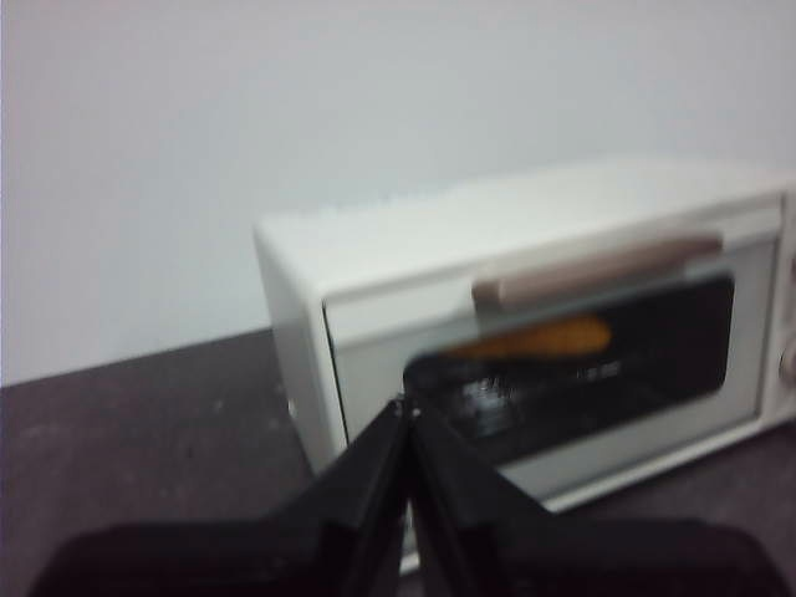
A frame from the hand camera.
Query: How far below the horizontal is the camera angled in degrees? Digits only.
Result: 20
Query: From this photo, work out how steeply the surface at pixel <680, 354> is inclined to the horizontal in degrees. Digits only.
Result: 87
